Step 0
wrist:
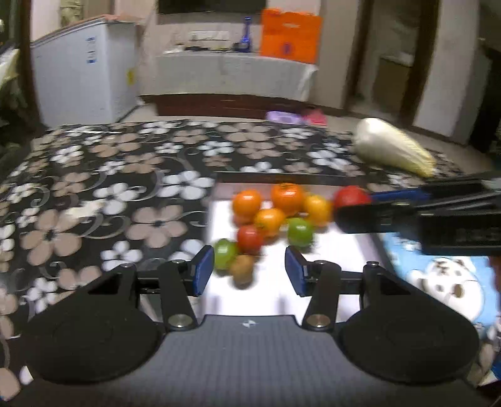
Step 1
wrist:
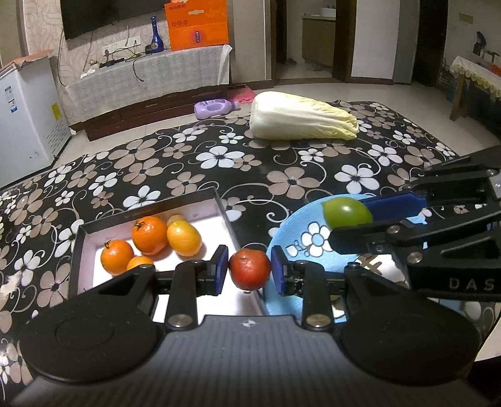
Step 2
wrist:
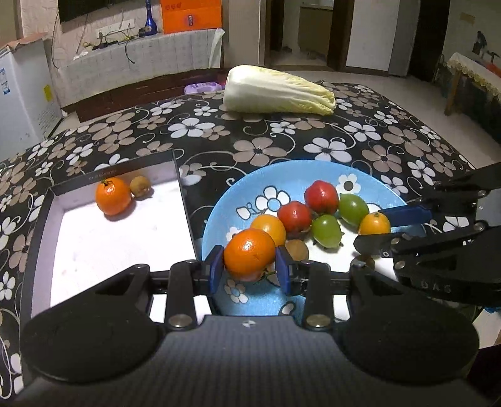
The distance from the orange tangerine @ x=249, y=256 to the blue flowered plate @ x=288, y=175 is 0.13 m.
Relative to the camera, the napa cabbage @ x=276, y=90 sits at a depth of 0.36 m.
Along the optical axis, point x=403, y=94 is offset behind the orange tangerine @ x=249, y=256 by 1.88 m.
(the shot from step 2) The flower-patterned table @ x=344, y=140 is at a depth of 0.35 m.
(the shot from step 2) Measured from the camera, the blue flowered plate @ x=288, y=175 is 0.25 m away.
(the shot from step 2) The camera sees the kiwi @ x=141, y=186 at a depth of 0.24 m.
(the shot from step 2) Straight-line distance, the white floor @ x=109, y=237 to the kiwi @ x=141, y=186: 0.07 m.
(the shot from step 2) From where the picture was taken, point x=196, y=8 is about 1.17 m away.
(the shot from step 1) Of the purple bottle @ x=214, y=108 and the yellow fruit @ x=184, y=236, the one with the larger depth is the purple bottle.
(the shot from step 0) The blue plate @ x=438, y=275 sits 0.22 m from the camera.
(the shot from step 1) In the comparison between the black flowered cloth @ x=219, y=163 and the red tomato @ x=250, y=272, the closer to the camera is the red tomato.
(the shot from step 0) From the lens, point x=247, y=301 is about 0.20 m away.
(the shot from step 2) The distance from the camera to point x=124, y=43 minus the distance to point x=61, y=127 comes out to -0.20 m.
